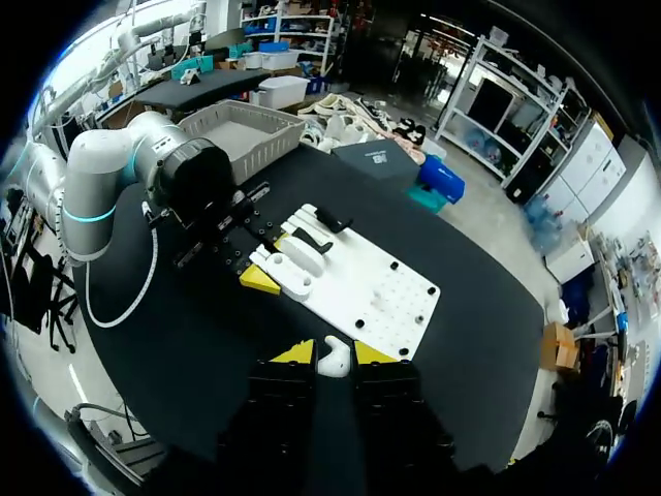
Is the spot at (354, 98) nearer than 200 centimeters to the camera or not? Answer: no
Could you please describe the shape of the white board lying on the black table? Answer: Roughly rectangular.
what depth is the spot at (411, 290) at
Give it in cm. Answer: 34.9
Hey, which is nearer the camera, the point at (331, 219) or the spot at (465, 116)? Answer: point at (331, 219)
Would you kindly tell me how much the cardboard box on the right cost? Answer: I'm sorry, but the photo doesn't show what the cardboard box cost.
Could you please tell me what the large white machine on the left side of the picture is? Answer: It is a robot arm.
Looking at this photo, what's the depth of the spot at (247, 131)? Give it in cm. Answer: 53.7
